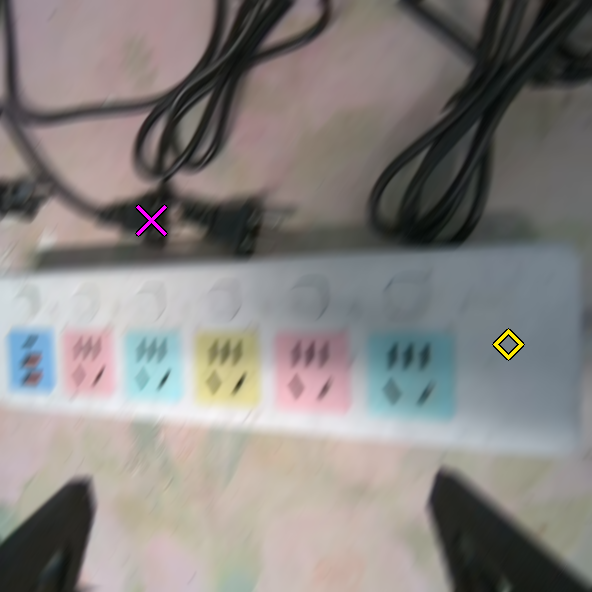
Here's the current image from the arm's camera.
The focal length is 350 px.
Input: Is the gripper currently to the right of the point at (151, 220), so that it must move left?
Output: Yes.
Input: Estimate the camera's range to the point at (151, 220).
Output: Maybe 20.1 centimetres.
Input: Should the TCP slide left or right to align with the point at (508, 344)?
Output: I'd say right.
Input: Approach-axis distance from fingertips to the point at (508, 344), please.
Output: 5.1 centimetres or so.
